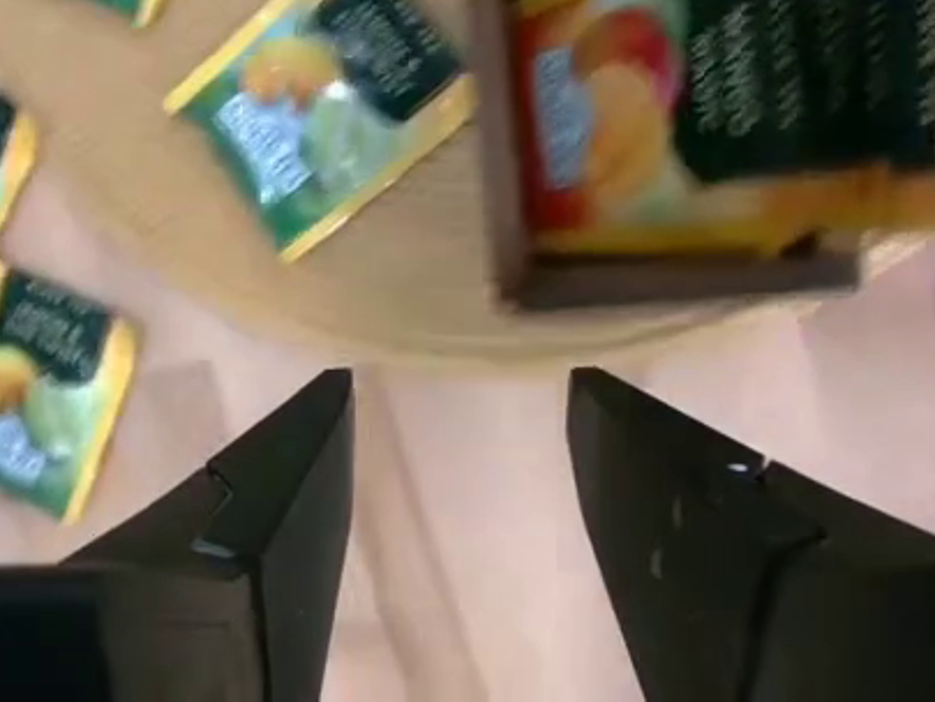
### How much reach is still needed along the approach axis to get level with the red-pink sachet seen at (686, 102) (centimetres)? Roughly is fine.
6

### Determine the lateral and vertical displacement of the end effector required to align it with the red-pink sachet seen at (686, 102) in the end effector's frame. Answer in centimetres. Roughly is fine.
5 right, 4 up

